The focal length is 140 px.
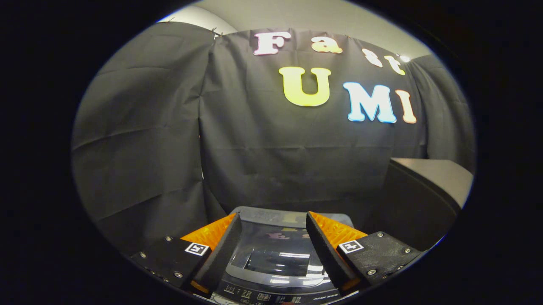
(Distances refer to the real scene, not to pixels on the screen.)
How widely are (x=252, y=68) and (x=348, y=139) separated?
0.770 meters

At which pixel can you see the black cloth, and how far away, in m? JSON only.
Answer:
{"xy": [263, 161], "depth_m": 0.781}

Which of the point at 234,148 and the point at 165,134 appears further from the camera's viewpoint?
the point at 234,148

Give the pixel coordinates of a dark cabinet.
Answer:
(424, 190)

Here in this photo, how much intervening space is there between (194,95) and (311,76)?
700 millimetres

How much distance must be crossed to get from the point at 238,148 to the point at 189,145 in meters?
0.267

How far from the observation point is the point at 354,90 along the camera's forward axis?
2.226ft

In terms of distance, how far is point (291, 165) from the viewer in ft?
2.625

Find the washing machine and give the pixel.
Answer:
[275, 271]

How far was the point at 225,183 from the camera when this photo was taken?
745mm

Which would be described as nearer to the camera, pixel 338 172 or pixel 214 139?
pixel 214 139

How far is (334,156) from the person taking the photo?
0.779m

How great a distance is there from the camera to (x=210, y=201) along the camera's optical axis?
72.5 centimetres

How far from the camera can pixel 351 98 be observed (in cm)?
69.9

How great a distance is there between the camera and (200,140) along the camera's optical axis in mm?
659

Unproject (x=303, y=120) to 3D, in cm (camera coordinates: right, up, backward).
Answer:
(15.9, 25.0, -75.9)

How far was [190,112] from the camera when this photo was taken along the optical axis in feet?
1.893

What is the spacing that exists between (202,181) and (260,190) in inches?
13.54

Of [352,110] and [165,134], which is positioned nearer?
[165,134]

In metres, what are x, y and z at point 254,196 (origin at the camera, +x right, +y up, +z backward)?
(-0.129, -0.265, -0.803)
